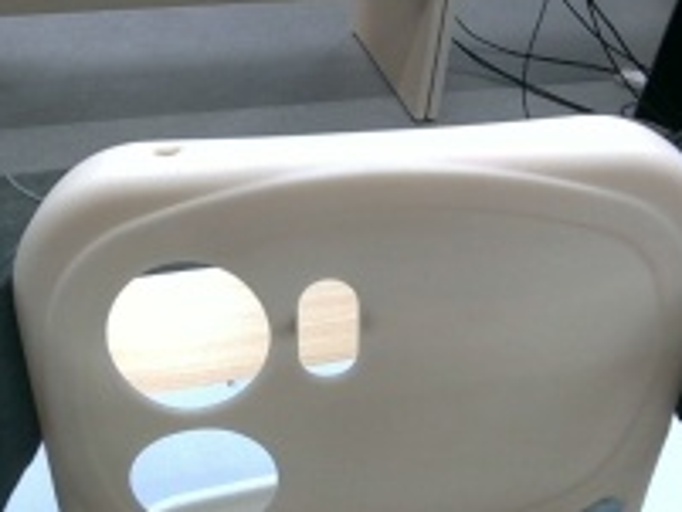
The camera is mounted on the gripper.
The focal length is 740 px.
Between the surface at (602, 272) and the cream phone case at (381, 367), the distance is 2.8 cm.
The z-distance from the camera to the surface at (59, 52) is 199.8 cm.
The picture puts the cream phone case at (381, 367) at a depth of 8.9 cm.
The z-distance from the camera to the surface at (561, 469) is 9.8 cm.
